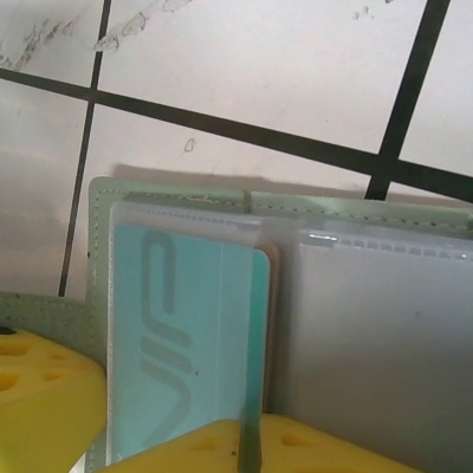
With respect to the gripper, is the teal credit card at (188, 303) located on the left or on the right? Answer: left
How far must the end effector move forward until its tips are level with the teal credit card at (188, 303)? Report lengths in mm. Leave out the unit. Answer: 23
